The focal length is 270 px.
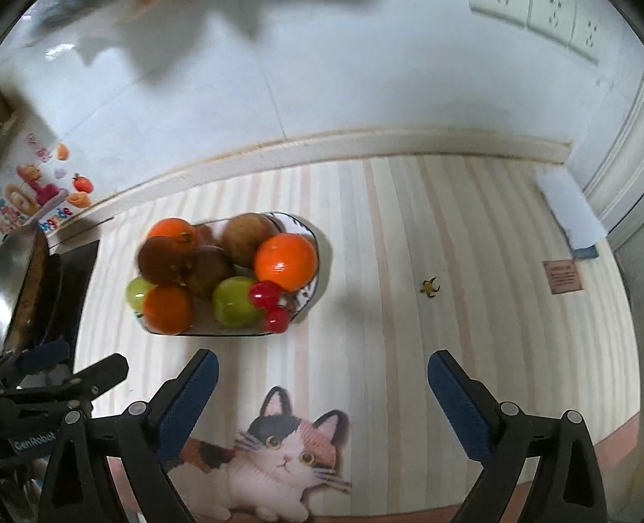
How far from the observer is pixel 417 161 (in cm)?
37.9

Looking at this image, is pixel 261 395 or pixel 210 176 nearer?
pixel 261 395

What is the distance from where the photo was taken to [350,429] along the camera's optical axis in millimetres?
229

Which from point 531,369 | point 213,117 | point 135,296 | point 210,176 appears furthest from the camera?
point 210,176

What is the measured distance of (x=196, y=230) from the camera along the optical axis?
1.140 ft

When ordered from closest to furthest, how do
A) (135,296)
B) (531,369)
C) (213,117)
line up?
(531,369), (135,296), (213,117)

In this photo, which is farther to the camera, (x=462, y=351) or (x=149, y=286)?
(x=149, y=286)

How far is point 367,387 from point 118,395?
365mm

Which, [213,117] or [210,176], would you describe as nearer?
[213,117]

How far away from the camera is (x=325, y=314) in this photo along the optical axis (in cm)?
29.1

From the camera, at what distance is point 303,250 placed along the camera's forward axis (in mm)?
263

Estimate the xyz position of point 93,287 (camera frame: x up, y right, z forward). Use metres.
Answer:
(-0.042, -0.451, 0.380)

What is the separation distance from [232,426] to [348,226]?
28.2 cm

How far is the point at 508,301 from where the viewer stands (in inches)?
10.21

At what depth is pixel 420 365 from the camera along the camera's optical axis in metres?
0.248

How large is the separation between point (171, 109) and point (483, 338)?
0.507 metres

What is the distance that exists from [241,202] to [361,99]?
23.6 centimetres

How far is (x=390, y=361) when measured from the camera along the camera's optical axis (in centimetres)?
25.6

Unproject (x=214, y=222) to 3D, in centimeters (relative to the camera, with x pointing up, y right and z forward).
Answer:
(5.5, -14.8, 34.6)

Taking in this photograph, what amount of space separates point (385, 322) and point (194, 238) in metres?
0.251

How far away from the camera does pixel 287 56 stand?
0.255 metres

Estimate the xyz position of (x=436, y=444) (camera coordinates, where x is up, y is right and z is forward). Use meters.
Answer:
(-0.185, 0.118, 0.205)

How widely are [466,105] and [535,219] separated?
200mm
